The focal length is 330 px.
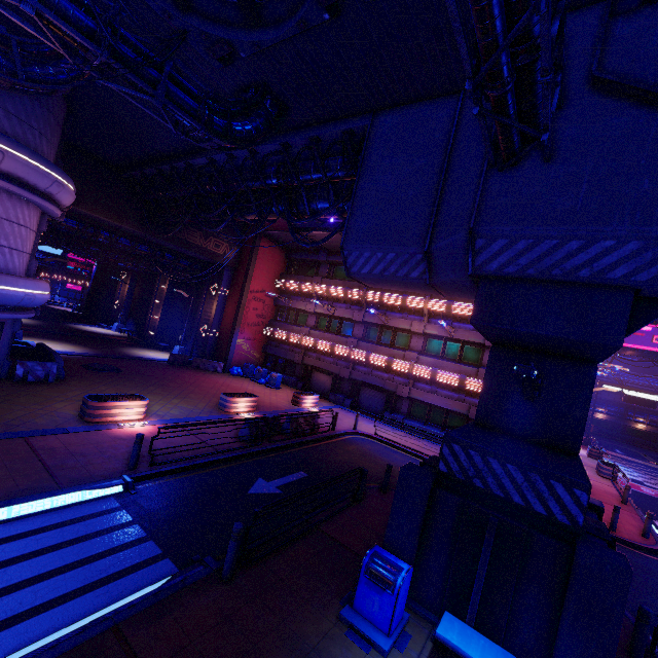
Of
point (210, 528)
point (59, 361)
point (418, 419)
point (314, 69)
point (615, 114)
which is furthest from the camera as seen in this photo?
point (418, 419)

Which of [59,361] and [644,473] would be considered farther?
[644,473]

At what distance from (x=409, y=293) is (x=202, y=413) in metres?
16.2

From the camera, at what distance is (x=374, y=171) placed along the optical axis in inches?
410

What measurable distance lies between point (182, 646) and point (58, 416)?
418 inches

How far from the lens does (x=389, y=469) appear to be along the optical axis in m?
12.3

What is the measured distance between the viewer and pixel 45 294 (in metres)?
14.3

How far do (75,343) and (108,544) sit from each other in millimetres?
24641

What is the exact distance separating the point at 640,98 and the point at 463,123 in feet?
12.8

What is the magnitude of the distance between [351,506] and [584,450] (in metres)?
33.2

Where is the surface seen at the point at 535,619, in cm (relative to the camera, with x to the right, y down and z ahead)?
(371, 523, 593)

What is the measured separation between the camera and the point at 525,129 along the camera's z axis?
5.60 meters

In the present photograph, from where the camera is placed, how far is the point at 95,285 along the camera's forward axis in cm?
4703

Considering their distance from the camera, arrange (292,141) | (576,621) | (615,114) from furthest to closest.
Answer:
(292,141) > (615,114) > (576,621)

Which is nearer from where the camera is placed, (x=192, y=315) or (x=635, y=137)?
(x=635, y=137)

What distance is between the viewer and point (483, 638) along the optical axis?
224 inches

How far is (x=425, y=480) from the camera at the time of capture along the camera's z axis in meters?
7.17

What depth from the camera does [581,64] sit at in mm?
6367

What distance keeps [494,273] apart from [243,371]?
25108mm

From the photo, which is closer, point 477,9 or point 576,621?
point 477,9

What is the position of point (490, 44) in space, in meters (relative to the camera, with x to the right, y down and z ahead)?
(2.15, -3.78, 4.38)

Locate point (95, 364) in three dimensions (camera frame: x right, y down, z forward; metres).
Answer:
(-14.69, 2.23, 20.66)

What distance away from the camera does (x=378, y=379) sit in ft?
81.4
